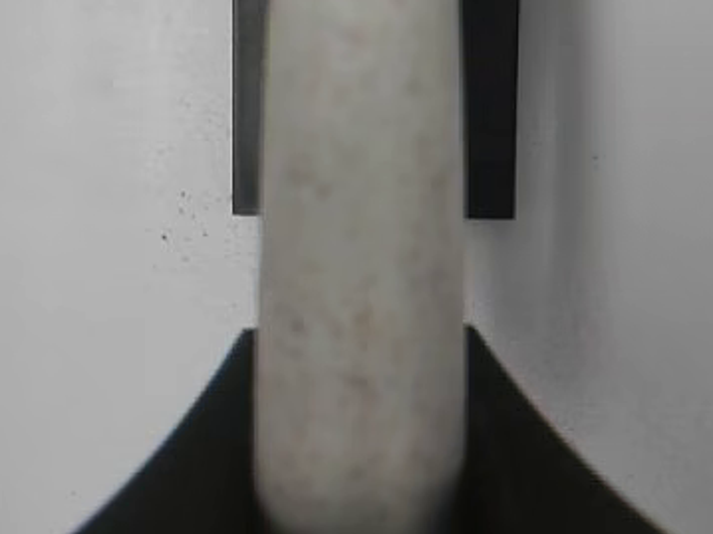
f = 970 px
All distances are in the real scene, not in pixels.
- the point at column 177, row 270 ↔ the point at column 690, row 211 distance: 0.145 m
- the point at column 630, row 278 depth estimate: 0.274 m
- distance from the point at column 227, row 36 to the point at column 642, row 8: 0.115 m
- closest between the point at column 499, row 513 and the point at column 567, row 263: the point at column 499, row 513
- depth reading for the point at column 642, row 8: 0.262 m
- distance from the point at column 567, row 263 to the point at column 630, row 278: 0.018 m
